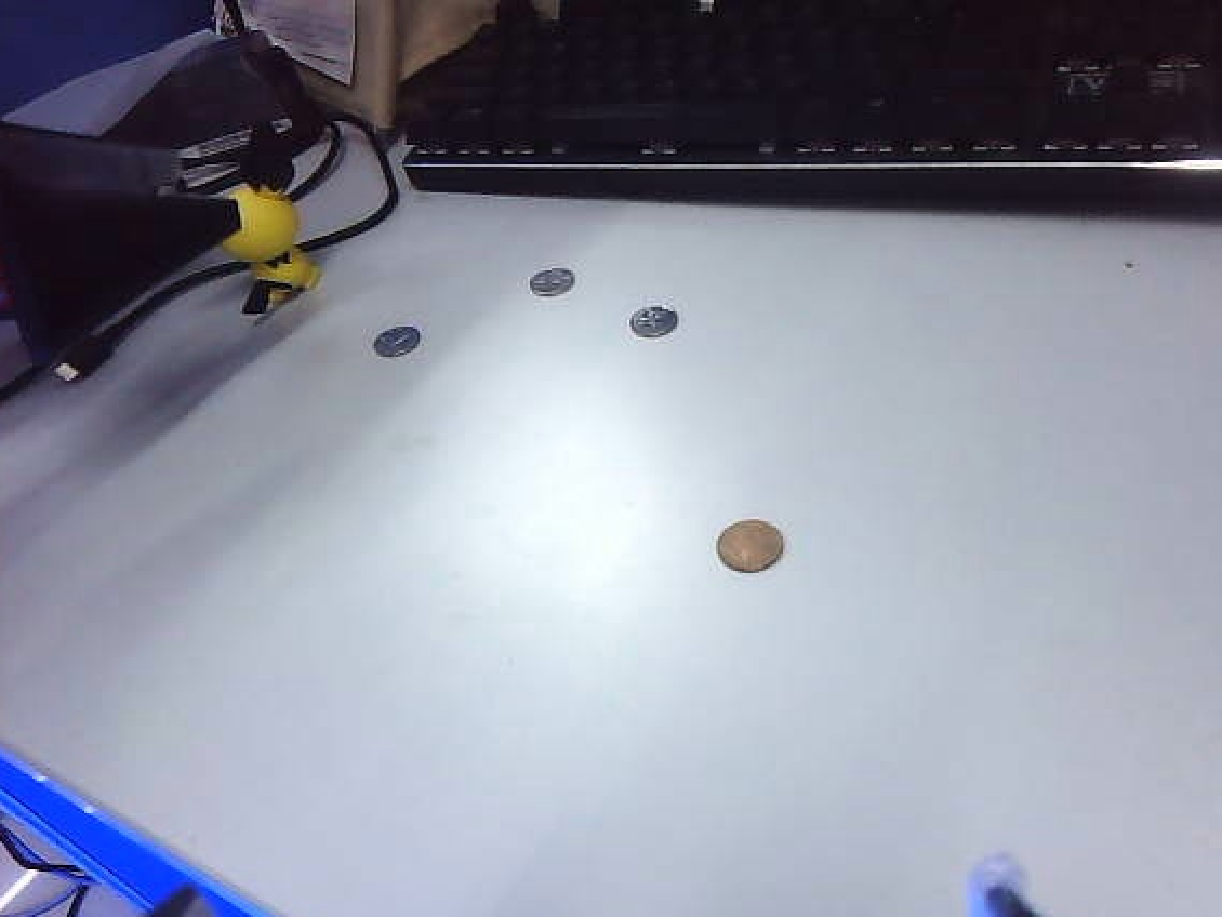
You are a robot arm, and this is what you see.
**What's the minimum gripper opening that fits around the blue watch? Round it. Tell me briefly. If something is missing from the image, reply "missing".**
missing

